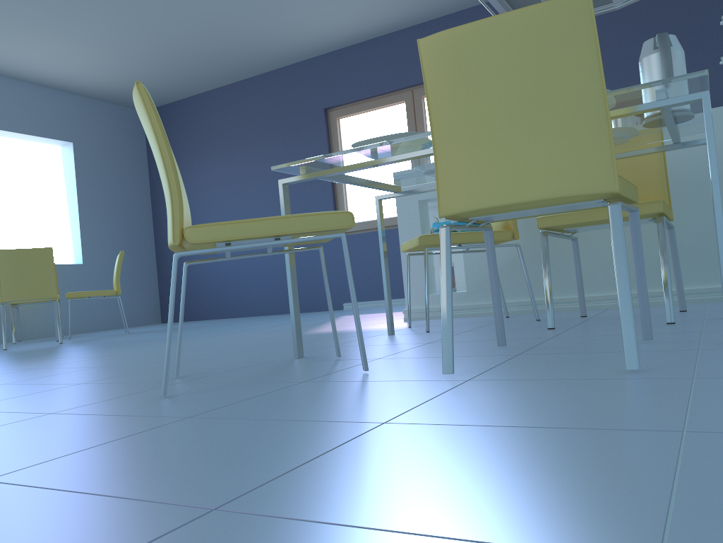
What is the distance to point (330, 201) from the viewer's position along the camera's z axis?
20.1ft

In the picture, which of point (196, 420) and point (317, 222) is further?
point (317, 222)

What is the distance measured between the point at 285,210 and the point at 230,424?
102cm

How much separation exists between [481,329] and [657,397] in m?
1.46

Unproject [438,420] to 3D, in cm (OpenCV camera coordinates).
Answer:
(11, 21, 89)

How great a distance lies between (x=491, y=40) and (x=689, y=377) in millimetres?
711

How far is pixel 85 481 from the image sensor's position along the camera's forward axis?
0.75 m

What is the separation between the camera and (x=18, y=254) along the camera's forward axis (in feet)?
14.4

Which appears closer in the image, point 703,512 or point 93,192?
point 703,512

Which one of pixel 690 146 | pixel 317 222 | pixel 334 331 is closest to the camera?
pixel 317 222

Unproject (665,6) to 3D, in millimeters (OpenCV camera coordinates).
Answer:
(2249, -1962, 4634)

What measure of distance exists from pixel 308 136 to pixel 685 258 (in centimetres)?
425

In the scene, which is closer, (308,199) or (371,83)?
(371,83)

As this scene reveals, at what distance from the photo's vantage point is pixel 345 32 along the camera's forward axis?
5.64 m

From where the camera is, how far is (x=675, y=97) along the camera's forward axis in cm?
139

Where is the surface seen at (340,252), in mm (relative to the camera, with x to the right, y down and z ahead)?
(-202, -188, 6072)

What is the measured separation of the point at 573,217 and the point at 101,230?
5.83 m

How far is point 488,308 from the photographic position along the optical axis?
307cm

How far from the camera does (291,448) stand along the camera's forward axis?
81 centimetres

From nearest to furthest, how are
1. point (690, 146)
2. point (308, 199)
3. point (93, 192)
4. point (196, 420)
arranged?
point (196, 420)
point (690, 146)
point (308, 199)
point (93, 192)

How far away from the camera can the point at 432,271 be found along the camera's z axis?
10.9 ft

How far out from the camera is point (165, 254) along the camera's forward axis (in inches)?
285
